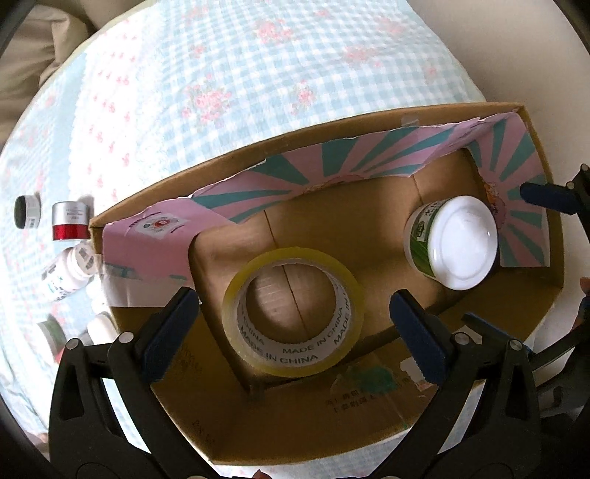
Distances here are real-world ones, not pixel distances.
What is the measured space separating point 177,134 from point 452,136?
226 mm

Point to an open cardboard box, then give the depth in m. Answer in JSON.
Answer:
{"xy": [369, 121], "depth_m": 0.087}

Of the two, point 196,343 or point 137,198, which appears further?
point 196,343

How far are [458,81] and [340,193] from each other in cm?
22.6

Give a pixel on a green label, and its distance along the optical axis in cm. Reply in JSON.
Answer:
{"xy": [422, 248], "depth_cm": 13.6}

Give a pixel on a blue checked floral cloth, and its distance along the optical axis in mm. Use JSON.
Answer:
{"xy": [259, 74], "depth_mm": 184}

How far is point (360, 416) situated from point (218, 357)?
0.117 metres

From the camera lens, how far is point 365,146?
103 mm

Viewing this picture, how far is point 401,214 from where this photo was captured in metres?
0.174

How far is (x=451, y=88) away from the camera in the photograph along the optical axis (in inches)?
7.10

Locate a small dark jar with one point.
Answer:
(26, 212)

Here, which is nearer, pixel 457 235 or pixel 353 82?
pixel 457 235

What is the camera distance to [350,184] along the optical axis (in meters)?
0.175

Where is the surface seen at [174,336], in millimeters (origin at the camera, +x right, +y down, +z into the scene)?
(-51, 46, 79)

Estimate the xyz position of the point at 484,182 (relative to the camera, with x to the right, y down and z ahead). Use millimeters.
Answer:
(187, -46, 163)

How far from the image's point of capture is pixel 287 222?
0.575ft

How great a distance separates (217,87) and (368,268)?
0.720ft

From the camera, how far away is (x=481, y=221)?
121 millimetres

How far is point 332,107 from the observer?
0.182 meters

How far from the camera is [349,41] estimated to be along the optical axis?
0.186 metres

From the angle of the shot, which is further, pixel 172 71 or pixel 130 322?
pixel 172 71
